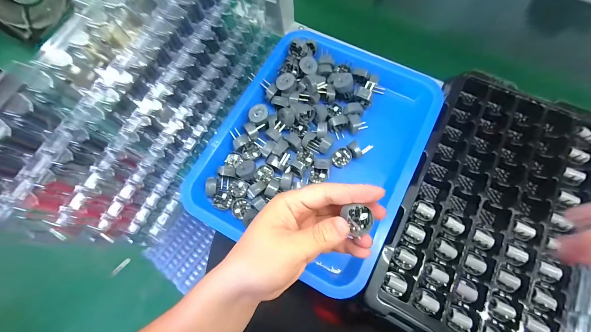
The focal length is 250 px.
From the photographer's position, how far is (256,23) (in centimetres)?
35.5

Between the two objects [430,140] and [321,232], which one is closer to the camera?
[321,232]

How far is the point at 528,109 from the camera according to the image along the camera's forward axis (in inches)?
15.11

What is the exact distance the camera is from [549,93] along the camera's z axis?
1.403m

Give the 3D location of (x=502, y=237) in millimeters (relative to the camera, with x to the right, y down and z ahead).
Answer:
(249, 86, 303)

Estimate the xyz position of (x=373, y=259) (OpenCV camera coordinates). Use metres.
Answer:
(0.092, 0.110, 0.299)

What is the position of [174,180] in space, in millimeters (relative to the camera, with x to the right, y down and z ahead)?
(-159, 19, 333)

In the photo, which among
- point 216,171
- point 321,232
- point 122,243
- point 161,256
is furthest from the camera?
point 122,243

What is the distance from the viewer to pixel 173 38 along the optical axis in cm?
24.9

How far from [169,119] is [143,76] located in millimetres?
57

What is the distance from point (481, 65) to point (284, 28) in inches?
61.24

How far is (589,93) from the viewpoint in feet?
4.090

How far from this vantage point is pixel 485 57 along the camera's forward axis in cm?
144.7

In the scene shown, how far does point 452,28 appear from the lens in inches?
60.69

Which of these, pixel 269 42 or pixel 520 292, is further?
pixel 269 42

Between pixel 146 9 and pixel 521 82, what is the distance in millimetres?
1964

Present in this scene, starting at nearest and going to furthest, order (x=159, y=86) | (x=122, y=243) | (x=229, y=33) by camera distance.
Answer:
(x=159, y=86), (x=229, y=33), (x=122, y=243)

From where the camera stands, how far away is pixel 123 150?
0.239m

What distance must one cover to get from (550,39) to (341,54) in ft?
5.261

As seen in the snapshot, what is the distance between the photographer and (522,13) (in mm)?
1265

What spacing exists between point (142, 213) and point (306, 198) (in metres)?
0.205

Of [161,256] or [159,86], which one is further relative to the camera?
[161,256]

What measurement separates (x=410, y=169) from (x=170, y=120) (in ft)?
0.981
